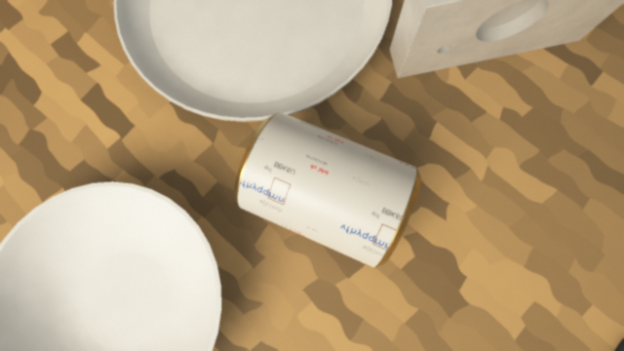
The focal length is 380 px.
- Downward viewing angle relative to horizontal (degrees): 78
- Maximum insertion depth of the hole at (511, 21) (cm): 1.1
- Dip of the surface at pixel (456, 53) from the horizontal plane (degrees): 90
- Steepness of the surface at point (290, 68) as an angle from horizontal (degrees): 0
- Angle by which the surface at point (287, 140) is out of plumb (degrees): 70
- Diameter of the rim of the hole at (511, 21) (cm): 4.7
